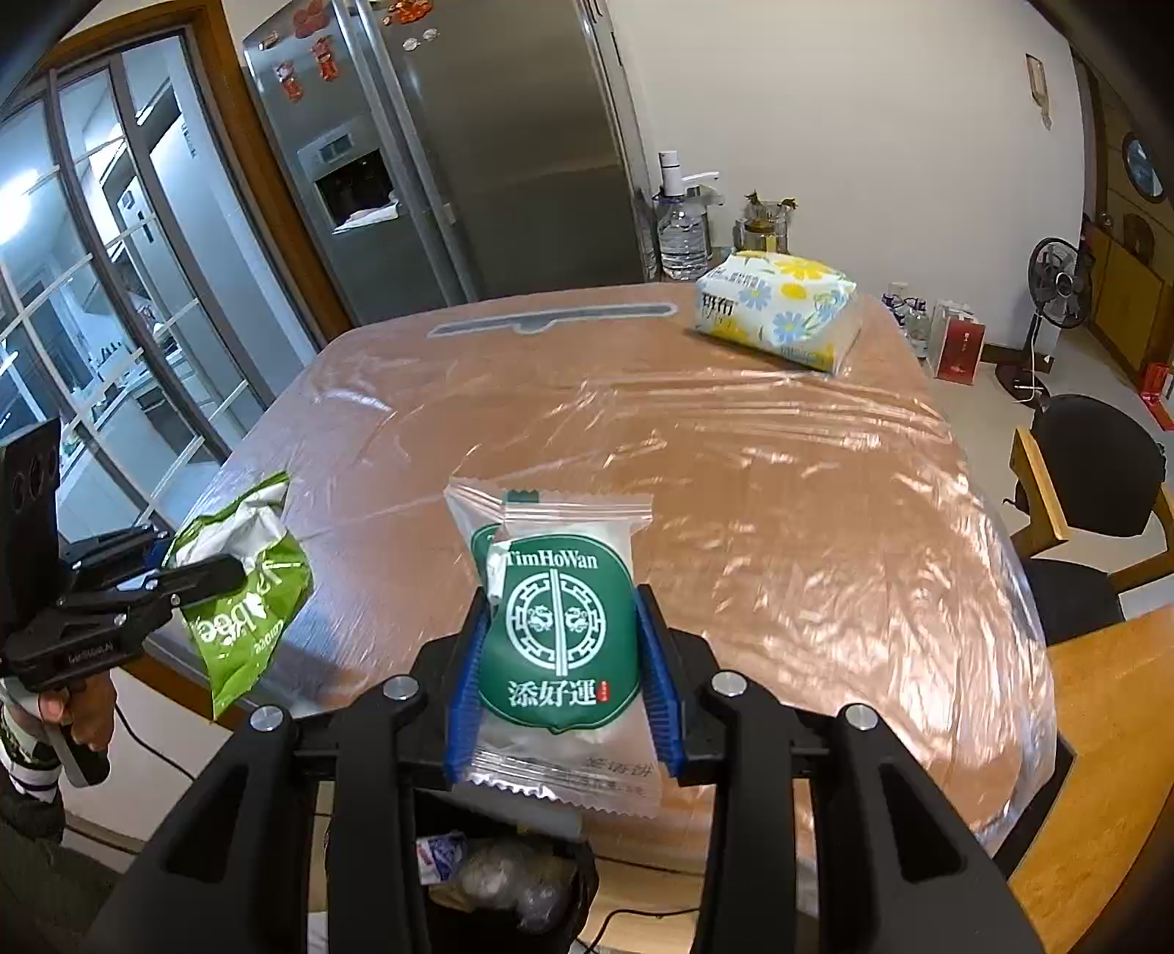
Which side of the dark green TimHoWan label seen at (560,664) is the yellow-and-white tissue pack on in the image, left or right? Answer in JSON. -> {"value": "right"}
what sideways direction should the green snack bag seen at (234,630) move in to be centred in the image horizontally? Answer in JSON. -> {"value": "right"}
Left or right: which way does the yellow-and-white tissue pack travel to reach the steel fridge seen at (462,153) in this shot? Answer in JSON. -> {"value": "left"}
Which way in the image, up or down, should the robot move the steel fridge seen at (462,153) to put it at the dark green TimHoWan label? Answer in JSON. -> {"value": "down"}
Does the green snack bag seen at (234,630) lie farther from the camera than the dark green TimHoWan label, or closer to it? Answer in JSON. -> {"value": "farther"}
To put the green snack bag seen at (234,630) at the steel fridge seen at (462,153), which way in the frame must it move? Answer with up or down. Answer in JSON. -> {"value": "up"}
